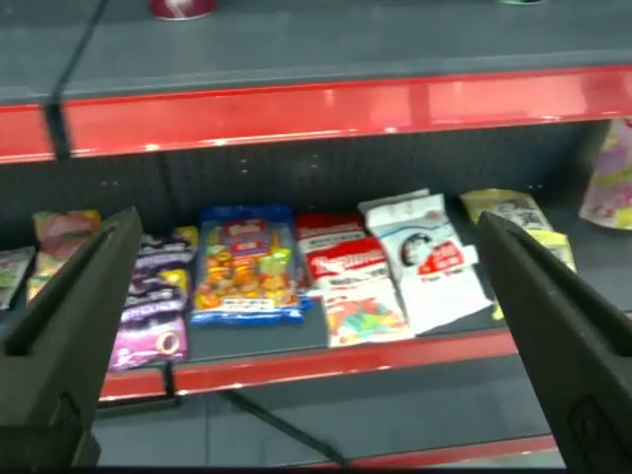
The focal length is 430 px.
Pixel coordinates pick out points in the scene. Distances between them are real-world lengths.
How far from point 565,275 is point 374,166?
673 millimetres

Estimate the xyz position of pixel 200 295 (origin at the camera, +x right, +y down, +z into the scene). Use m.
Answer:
(-0.167, 0.085, 0.613)

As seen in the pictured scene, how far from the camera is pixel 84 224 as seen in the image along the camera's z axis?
691 millimetres

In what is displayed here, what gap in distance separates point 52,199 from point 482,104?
65.1cm

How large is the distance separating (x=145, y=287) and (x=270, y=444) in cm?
45.8

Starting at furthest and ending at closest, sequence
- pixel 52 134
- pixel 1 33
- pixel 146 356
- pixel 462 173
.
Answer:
pixel 462 173 > pixel 146 356 > pixel 1 33 > pixel 52 134

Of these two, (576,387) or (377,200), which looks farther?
(377,200)

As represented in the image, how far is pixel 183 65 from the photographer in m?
0.321

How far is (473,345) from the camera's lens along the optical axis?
657 mm

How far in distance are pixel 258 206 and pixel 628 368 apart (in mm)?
686

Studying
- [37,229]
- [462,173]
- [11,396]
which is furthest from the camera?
[462,173]

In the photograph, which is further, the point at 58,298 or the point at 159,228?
the point at 159,228

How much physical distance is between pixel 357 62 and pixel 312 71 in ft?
0.123

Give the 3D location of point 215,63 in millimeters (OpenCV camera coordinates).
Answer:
(-76, -131, 323)

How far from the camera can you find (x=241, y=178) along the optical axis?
0.721 metres

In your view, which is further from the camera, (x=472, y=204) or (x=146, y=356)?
(x=472, y=204)

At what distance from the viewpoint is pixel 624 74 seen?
35.5 cm

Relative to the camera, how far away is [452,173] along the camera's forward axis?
808mm

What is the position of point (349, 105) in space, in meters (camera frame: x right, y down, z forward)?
(0.024, -0.095, 0.321)

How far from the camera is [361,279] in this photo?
64.8cm

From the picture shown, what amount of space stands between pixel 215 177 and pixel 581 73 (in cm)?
51.5

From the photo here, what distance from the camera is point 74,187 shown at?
671mm

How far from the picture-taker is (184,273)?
0.652m
